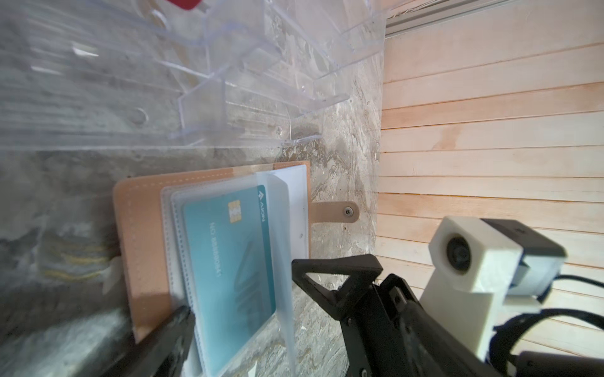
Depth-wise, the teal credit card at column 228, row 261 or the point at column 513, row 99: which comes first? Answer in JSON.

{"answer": "teal credit card at column 228, row 261"}

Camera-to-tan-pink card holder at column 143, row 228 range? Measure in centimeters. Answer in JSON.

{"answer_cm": 8.0}

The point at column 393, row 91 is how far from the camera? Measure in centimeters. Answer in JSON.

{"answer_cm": 61.8}

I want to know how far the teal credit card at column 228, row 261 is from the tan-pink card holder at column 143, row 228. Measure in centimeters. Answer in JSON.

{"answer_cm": 4.4}

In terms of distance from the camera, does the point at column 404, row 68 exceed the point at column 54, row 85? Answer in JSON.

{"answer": true}

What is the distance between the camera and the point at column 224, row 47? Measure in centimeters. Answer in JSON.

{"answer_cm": 11.9}

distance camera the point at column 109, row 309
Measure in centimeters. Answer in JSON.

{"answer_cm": 8.1}

